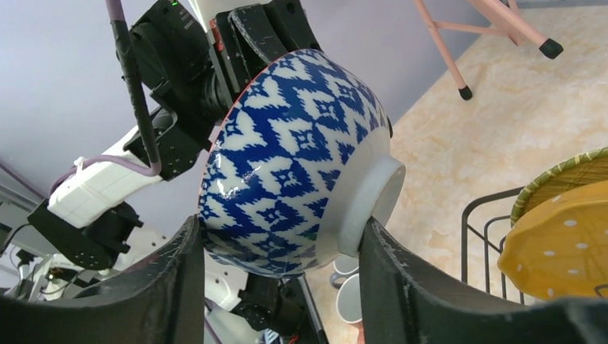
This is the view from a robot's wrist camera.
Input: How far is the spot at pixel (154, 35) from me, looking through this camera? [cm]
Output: It's about 26.9 centimeters away.
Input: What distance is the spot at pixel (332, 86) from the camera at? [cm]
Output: The camera is 13.0 centimeters from the spot at pixel (332, 86).
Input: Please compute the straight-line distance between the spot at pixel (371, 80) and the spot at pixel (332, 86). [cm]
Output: Roughly 70.6 centimeters in a straight line.
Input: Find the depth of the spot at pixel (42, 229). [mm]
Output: It's about 424 millimeters away.
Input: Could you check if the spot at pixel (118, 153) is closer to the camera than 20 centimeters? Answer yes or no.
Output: No.
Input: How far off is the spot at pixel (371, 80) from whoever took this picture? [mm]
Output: 797 millimeters, roughly.
